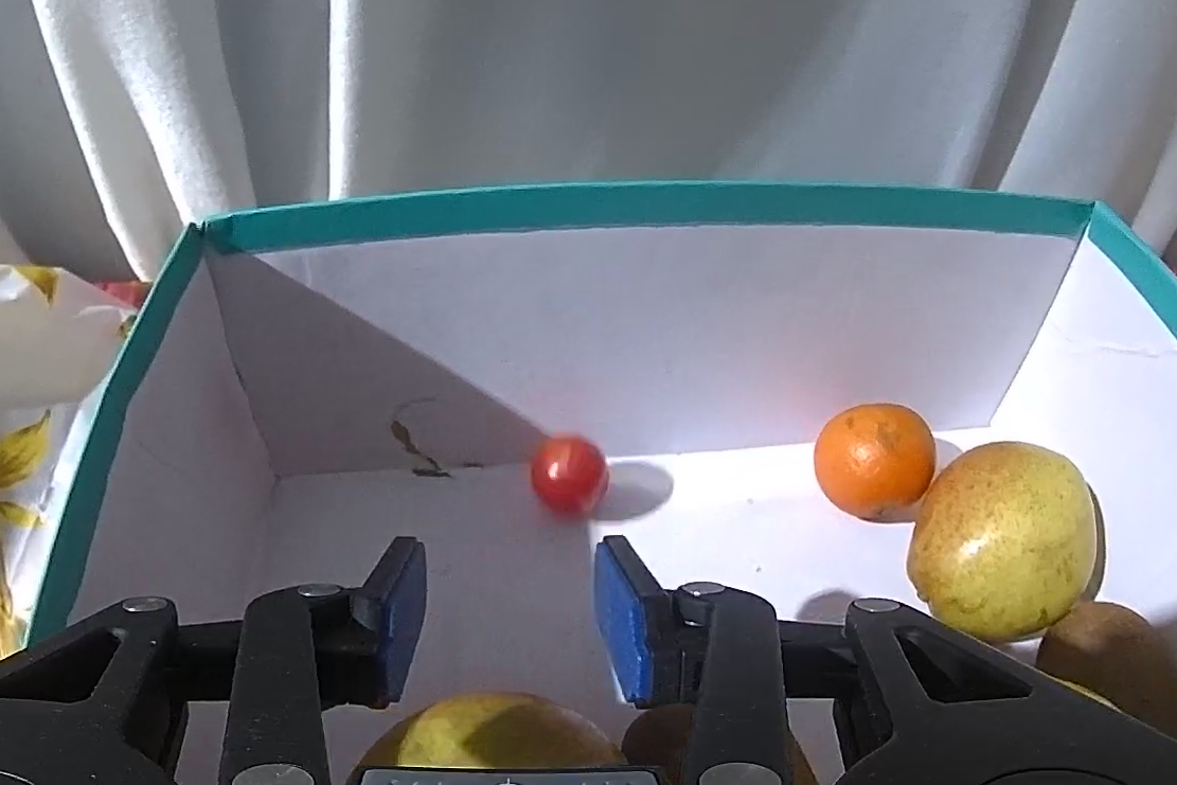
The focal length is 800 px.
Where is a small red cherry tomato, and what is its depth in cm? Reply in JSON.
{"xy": [568, 473], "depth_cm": 24.6}
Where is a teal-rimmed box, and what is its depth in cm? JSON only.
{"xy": [642, 202], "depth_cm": 20.5}
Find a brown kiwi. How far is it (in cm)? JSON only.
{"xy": [1116, 662], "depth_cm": 16.3}
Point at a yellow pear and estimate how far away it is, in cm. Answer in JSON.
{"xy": [1002, 538], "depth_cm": 18.7}
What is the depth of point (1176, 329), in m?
0.173
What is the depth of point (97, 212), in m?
0.334
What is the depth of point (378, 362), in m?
0.237
